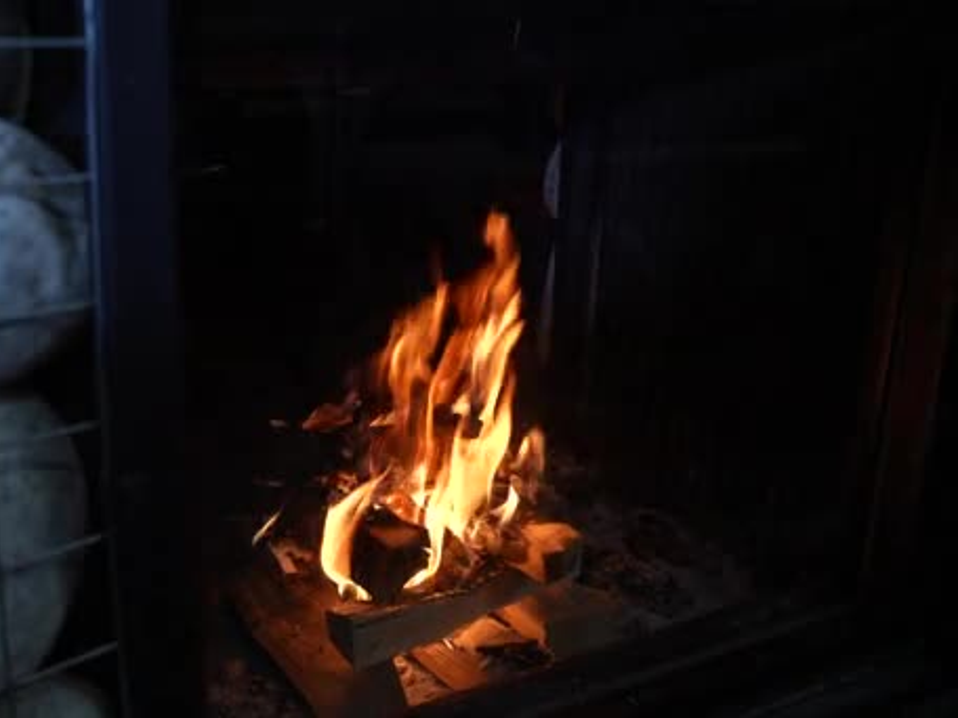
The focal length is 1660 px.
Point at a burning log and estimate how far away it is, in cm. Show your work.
Pixel: (459, 605)
Edges: (339, 649), (580, 544)
Size in the image = sqrt((580 - 339)^2 + (649 - 544)^2) = 263 px
Actual size: about 22.0 cm
Depth = focal length * actual size / size in the image = 1660 * 22.0 / 263 = 138.9 cm
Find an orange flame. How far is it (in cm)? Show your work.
Pixel: (446, 410)
Edges: (366, 599), (509, 225)
Size in the image = sqrt((509 - 366)^2 + (599 - 225)^2) = 400 px
Actual size: about 37.6 cm
Depth = focal length * actual size / size in the image = 1660 * 37.6 / 400 = 156.0 cm
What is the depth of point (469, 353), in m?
1.595
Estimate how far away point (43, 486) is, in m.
1.042
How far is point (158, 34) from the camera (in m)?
1.004
